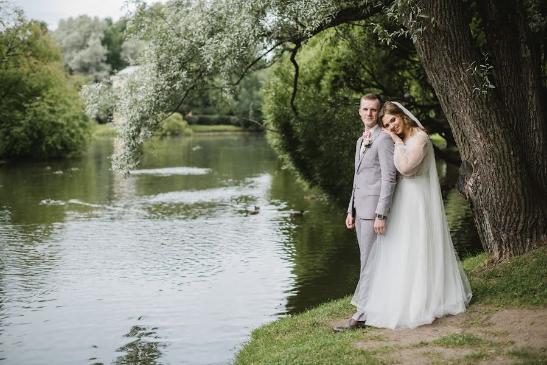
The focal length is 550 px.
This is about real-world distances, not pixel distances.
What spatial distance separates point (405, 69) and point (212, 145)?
138 ft

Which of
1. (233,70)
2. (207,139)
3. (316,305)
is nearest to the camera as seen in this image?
(316,305)

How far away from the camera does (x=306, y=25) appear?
1091 centimetres

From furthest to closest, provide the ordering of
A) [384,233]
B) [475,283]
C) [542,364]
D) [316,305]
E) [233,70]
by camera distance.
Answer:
[233,70] > [316,305] > [475,283] > [384,233] > [542,364]

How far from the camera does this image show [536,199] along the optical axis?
24.8ft

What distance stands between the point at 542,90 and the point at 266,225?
34.0 feet

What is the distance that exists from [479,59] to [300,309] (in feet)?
16.6

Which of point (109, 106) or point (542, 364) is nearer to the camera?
point (542, 364)

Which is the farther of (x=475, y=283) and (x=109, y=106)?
(x=109, y=106)

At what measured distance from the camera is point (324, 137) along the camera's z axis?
1555cm

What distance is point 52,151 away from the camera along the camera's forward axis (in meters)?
42.1

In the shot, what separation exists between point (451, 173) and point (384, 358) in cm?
2537

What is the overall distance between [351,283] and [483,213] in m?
3.99

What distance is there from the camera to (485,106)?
7.48 metres

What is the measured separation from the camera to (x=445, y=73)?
7.53 meters

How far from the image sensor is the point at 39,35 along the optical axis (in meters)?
41.1

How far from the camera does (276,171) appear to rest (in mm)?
32406

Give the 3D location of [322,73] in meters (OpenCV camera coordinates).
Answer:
(1.67, -3.72, 18.97)

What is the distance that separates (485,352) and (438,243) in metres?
1.39

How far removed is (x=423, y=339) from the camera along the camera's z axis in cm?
568

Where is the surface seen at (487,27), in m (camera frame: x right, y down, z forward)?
(3.16, -2.29, 8.19)

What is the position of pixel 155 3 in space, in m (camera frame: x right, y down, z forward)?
(-3.04, -4.61, 14.26)

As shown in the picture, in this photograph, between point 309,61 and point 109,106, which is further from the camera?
point 309,61
